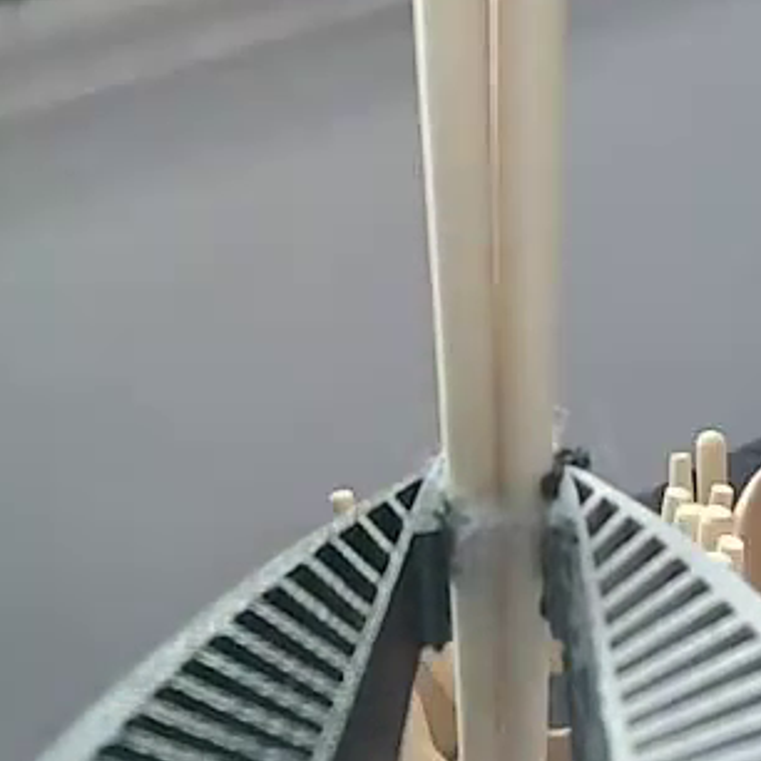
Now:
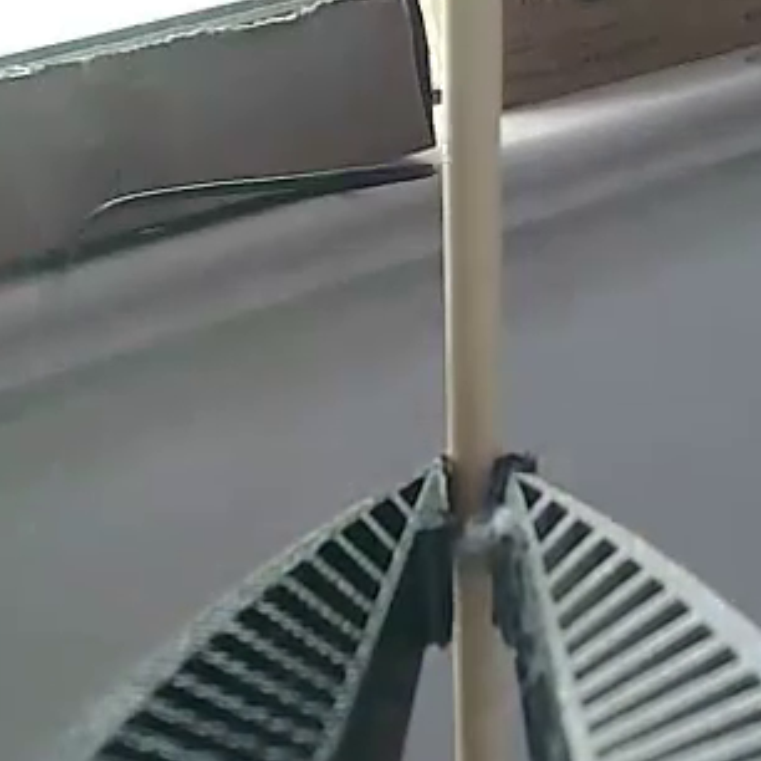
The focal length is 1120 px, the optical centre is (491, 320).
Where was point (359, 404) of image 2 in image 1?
[340, 160]
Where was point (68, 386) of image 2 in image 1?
[30, 130]
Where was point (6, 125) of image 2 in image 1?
out of view
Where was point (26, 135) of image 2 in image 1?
out of view
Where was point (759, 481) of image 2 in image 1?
[743, 251]
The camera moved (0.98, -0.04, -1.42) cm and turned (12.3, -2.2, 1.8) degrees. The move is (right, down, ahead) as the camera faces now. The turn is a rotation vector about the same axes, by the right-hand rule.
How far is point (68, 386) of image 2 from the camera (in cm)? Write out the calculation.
In image 1: (30, 130)
Lens distortion: small
Without the rotation = (30, 130) rotated by (-12.3, 2.2, -1.8) degrees = (83, 387)
Disparity in x = 83 − 68 = 15 px
Pixels from centre = 83 − 491 = -408 px
Depth = (focal length × move right − pixels from centre × move ahead) ÷ disparity = (1120 × 0.98 − (-408) × (-1.42)) ÷ 15 = (1097.6 − 579.36) ÷ 15 = 518.24 ÷ 15 = 34.5 cm
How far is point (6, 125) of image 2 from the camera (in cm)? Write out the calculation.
In image 1: out of view, so can't triangulate
Estimated depth ≈ 31.0 cm
